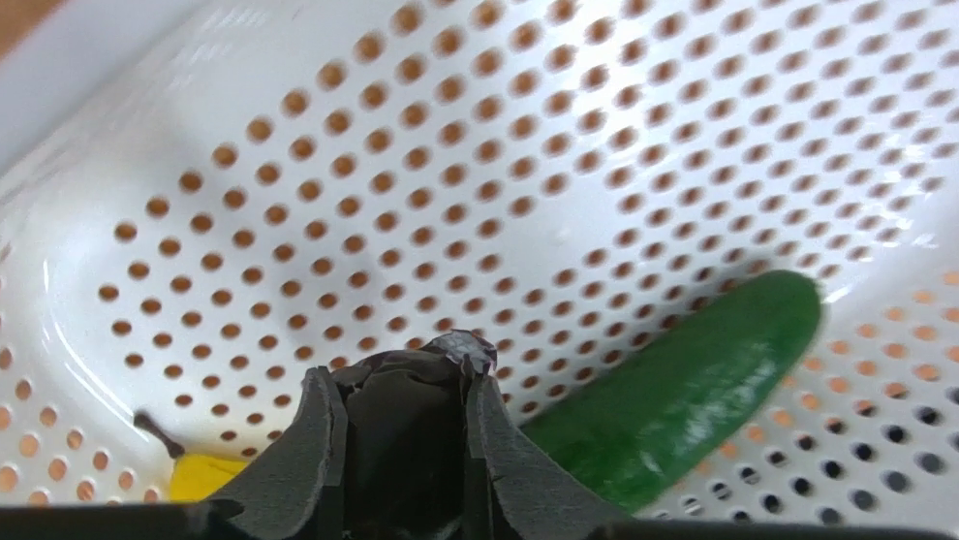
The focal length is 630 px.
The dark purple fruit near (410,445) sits 2.8cm from the gripper's fingertips.
